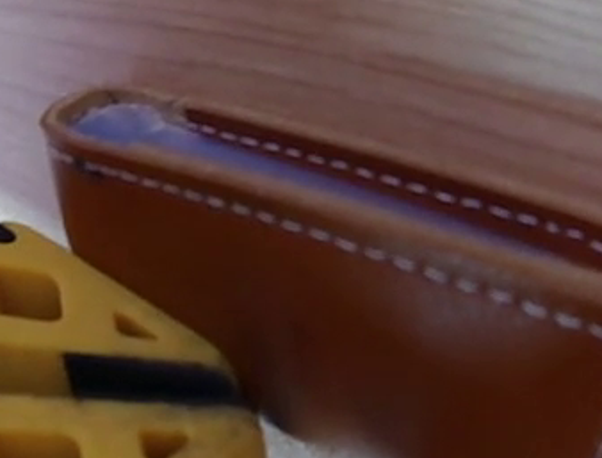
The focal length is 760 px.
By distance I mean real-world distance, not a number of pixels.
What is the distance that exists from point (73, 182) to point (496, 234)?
0.052 meters

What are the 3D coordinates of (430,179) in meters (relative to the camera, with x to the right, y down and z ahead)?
(0.013, -0.005, 0.073)

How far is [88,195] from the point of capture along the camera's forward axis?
0.091 meters

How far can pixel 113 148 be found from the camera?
0.087 meters

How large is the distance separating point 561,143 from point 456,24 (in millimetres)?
15

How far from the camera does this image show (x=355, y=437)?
8.5cm

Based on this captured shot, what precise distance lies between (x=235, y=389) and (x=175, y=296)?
0.53 inches

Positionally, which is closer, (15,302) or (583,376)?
(583,376)

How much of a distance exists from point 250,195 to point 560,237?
0.031 m

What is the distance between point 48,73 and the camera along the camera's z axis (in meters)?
0.105

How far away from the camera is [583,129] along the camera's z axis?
64 millimetres

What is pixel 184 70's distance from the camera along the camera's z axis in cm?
8.9

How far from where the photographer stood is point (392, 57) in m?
0.072

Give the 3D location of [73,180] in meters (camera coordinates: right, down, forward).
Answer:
(-0.028, -0.006, 0.091)

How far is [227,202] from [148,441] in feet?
0.086

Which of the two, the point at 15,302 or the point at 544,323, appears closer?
the point at 544,323

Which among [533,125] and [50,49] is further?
[50,49]

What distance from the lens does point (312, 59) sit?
0.078 m

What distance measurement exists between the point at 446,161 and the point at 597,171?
1.6cm

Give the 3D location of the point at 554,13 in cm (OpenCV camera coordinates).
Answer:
(2.2, -1.9, 6.0)

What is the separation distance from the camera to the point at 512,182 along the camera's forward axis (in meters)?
0.070
